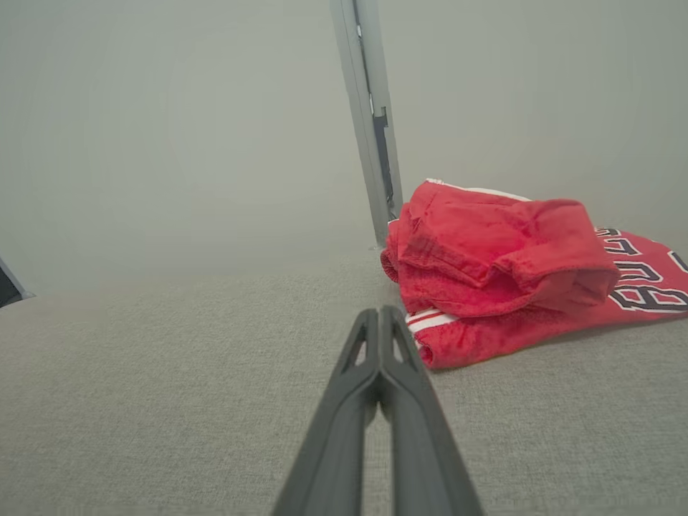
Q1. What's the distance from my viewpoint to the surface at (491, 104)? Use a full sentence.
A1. The distance from the camera to the surface at (491, 104) is 0.595 metres.

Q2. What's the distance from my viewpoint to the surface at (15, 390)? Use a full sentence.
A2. The distance from the camera to the surface at (15, 390) is 0.335 metres.

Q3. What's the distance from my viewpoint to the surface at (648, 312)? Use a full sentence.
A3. The distance from the camera to the surface at (648, 312) is 0.228 metres.

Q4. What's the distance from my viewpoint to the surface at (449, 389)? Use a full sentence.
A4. The distance from the camera to the surface at (449, 389) is 0.221 metres.

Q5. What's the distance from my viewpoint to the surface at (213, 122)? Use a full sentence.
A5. The distance from the camera to the surface at (213, 122) is 0.680 metres.

